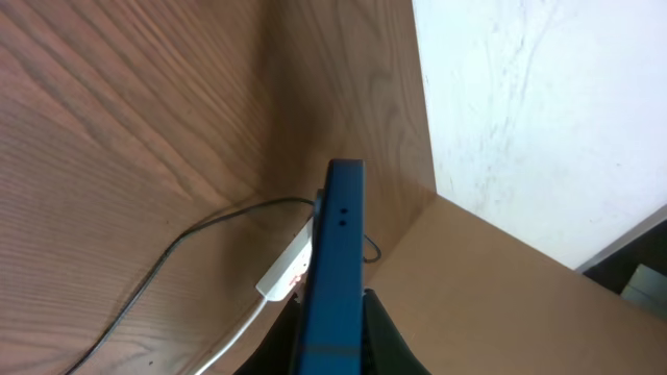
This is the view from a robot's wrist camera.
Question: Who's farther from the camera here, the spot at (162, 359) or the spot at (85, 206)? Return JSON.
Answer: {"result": "spot at (162, 359)"}

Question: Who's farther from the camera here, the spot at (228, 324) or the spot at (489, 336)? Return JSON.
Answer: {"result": "spot at (489, 336)"}

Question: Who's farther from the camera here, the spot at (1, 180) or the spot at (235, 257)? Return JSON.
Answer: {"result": "spot at (235, 257)"}

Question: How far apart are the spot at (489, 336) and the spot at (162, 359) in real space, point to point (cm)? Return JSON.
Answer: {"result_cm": 64.3}

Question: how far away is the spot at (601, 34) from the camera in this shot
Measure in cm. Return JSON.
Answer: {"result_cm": 30.3}

